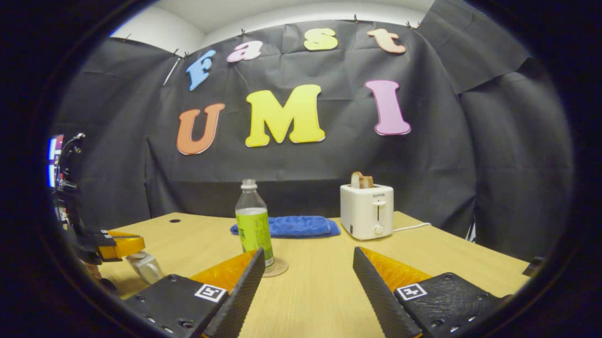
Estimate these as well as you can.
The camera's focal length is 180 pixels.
- From the camera, how far is the spot at pixel (340,219)?
- 61.4 cm.
- If you measured straight from the spot at pixel (255,276) to the spot at pixel (340,219) with a ruler, what would you get?
- Around 54.9 cm, point to point.
- Is the spot at pixel (219,148) nearer the camera than the spot at pixel (255,276) is? Answer yes or no.
- No.
- What is the distance between the camera and the spot at pixel (257,235)?
- Roughly 29.0 cm from the viewpoint.
- Check: the spot at pixel (304,126) nearer than 30 cm to camera? Answer yes or no.
- No.
- How far does the spot at pixel (244,189) lie from the point of view of this shot?
- Somewhere near 31.2 cm.
- How far does the spot at pixel (304,126) sit from the spot at pixel (208,265)?
- About 66.6 cm.
